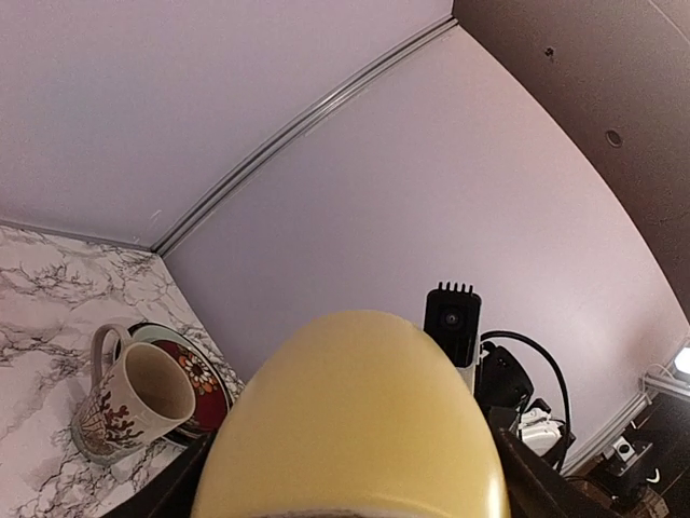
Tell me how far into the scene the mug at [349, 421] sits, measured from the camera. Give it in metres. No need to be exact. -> 0.07 metres
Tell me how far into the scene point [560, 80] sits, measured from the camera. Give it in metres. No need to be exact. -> 1.72 metres
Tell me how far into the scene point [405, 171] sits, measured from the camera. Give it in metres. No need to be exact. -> 0.76 metres
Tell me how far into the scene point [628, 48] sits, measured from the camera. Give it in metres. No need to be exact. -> 1.21 metres
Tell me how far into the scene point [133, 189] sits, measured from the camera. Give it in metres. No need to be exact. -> 0.58 metres
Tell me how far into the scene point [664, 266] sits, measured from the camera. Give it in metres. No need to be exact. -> 1.83 metres
